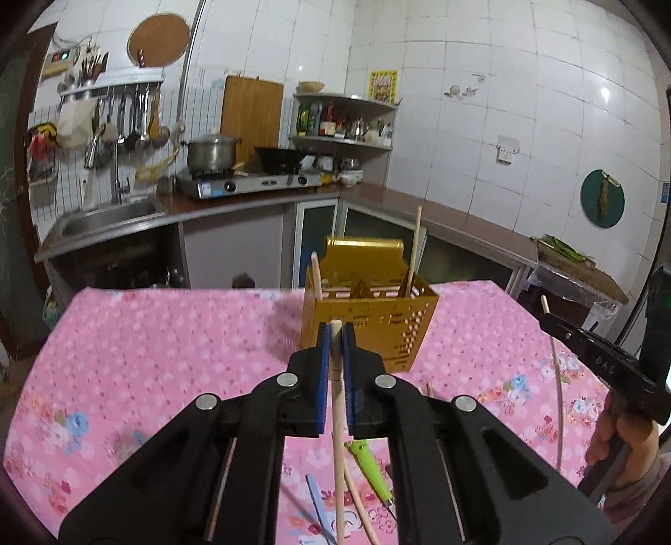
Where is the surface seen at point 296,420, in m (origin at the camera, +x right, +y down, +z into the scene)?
(-0.011, 0.044, 0.065)

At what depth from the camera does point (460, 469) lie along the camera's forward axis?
4.7 centimetres

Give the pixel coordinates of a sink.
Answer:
(105, 218)

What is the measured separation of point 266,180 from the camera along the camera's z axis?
1.14 metres

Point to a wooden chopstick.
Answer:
[338,440]

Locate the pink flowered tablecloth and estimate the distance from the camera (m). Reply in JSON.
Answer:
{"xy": [147, 356], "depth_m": 0.279}

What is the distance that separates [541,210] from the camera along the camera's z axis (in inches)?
46.35

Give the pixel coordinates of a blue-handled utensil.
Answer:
[319,503]

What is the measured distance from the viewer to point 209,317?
38.5cm

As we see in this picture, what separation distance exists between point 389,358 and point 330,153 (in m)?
1.86

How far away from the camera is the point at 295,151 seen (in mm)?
1301

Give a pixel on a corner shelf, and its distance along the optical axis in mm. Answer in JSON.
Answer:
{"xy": [344, 122], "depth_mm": 1681}

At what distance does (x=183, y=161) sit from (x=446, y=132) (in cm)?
164.8

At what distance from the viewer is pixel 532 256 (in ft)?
3.03

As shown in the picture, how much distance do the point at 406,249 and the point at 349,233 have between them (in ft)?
1.24

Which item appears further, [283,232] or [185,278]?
[283,232]

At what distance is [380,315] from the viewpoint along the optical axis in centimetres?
28.4

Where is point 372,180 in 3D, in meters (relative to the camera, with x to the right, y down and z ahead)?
(0.289, -0.677, 1.929)

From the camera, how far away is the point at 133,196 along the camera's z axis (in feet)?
3.32

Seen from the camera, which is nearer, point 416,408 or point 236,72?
point 416,408

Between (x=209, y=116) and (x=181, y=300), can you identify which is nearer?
(x=181, y=300)

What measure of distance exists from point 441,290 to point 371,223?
86.5cm

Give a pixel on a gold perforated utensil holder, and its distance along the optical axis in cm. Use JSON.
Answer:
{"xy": [369, 310], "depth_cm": 27.7}
